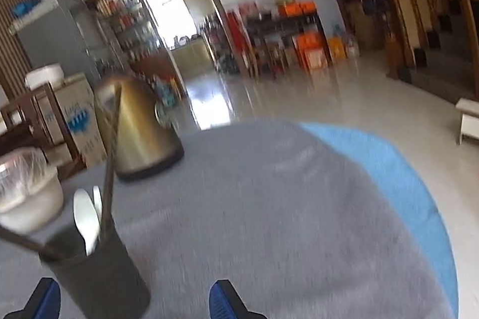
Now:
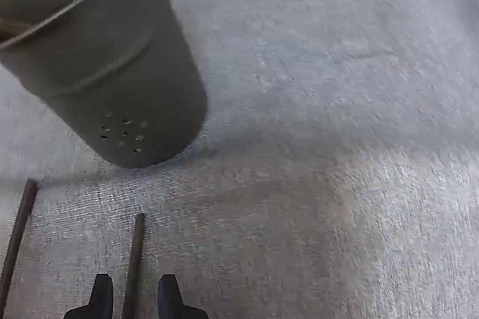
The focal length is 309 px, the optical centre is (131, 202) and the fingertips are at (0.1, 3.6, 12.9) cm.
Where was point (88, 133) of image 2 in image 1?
[86, 312]
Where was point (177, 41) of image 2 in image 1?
[131, 271]
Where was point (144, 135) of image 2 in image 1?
[112, 315]
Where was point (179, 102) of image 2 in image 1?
[131, 299]
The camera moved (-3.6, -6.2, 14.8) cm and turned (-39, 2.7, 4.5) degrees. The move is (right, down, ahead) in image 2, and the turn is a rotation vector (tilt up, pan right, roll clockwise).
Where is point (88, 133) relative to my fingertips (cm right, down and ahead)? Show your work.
In image 1: (86, 312)
Lens distortion: too large to triangulate
Depth by eye ≈ 14.2 cm
Right of the camera = (x - centre x) × depth / focal length = (88 - 131) × 14.2 / 309 = -2.0 cm
Down from the camera = (y - centre y) × depth / focal length = (133 - 202) × 14.2 / 309 = -3.2 cm
Offset = (right, down, depth) - fingertips = (-2.0, -3.2, 14.2) - (0.1, 3.6, 12.9) = (-2.1, -6.8, 1.3) cm
Is that point where the fingertips would close? no
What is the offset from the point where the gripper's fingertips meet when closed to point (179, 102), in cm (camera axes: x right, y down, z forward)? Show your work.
In image 1: (131, 299)
Lens distortion: small
Without the rotation = (131, 299) rotated by (39, -2.7, -4.5) degrees = (115, 80)
Parallax in x = 115 - 179 = -64 px
Pixels from centre = 115 - 131 = -16 px
Depth = (focal length × move right - pixels from centre × move ahead) / parallax = (309 × (-3.6) - (-16) × 14.8) / (-64) = (-1112.4 - (-236.8)) / (-64) = -875.6 / (-64) = 13.7 cm
Right of the camera ≈ 2.2 cm
Down from the camera ≈ -4.6 cm
Offset = (right, down, depth) - fingertips = (2.2, -4.6, 13.7) - (0.1, 3.6, 12.9) = (2.1, -8.2, 0.8) cm
Is that point where the fingertips would close? no
